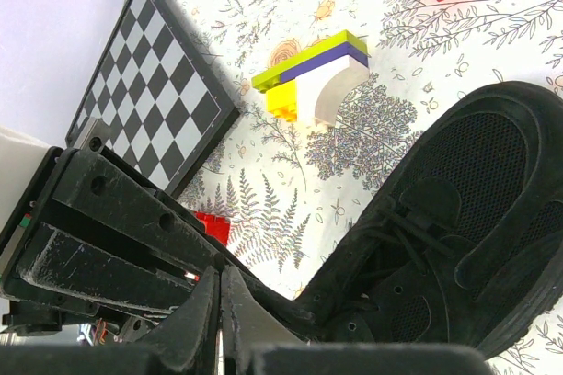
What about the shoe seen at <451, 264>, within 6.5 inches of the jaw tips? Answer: Yes
